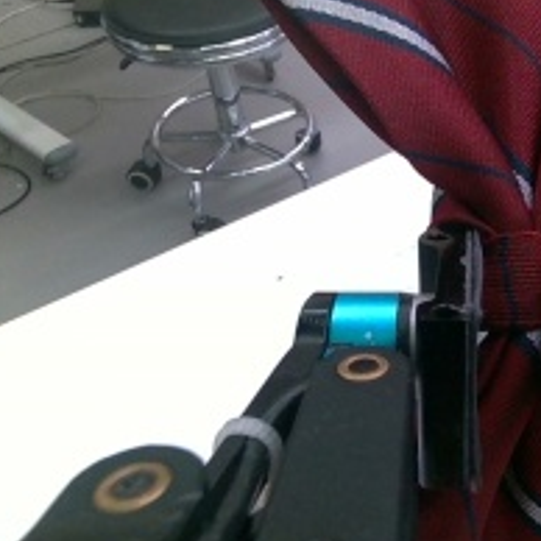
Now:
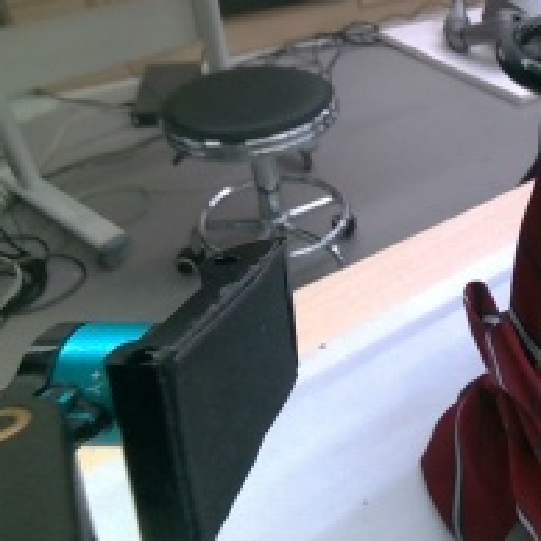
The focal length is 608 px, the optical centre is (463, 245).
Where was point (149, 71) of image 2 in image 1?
out of view
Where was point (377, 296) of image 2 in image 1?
[344, 223]
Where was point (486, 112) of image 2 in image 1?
hidden
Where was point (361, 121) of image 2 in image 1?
hidden
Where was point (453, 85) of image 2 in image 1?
out of view
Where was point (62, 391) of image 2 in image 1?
on the gripper
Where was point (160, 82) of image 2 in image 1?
out of view
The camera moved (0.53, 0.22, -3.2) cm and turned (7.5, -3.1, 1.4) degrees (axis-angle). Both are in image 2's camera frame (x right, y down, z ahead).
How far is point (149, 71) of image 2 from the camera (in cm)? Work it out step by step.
Same point in image 1: out of view, so can't triangulate
Depth by eye ~ 213.1 cm
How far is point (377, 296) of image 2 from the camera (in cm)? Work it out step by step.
Same point in image 1: (344, 223)
Lens distortion: small
Corrected for the turn = (344, 223) rotated by (-7.5, 3.1, -1.4) degrees = (378, 305)
Parallax in y = 305 - 296 = 9 px, too small to triangulate
Depth by eye ~ 38.3 cm
